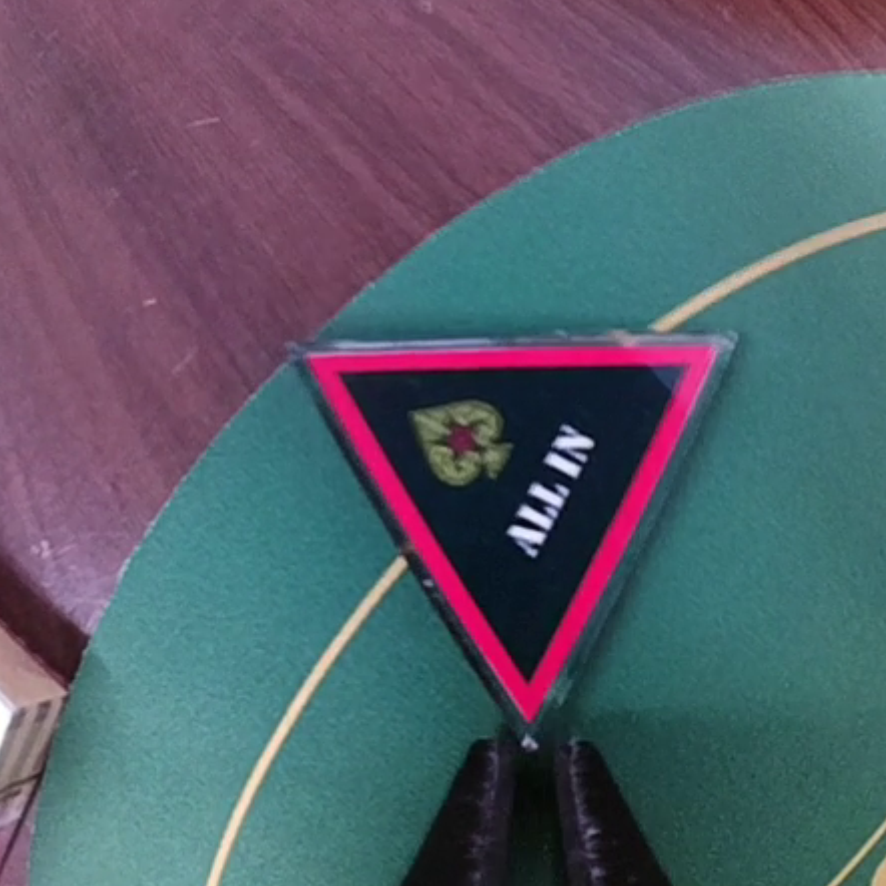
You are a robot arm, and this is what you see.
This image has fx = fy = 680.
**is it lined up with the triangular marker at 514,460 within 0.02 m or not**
No

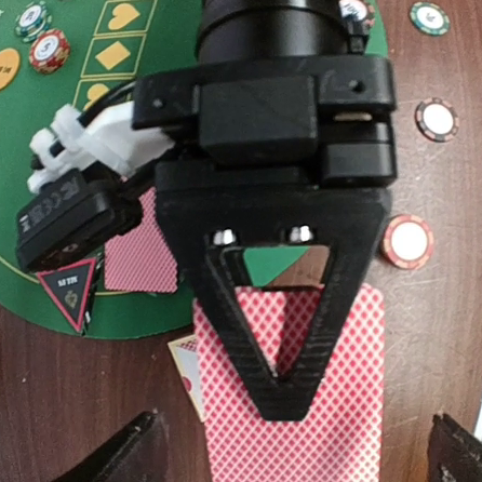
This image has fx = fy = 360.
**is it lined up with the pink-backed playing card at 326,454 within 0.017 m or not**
No

